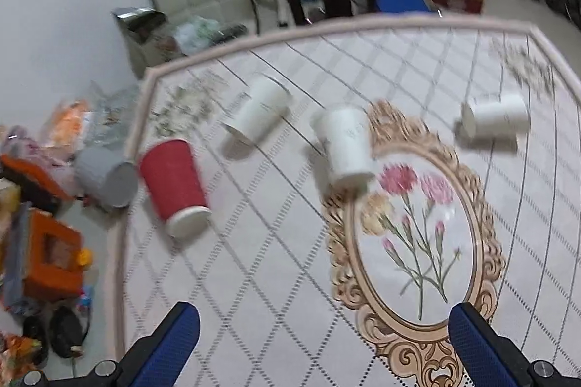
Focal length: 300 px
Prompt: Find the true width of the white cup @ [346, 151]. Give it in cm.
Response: Around 5.5 centimeters, I'd say.

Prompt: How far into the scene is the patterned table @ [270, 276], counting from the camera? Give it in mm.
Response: 346 millimeters.

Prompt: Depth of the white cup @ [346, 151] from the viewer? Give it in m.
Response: Roughly 0.335 meters.

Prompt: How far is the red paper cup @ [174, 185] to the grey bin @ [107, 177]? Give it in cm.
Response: Close to 12.7 centimeters.

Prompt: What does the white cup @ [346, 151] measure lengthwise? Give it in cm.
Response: Roughly 10.4 centimeters.

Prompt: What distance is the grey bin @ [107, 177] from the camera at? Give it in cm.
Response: That's 34.8 centimeters.

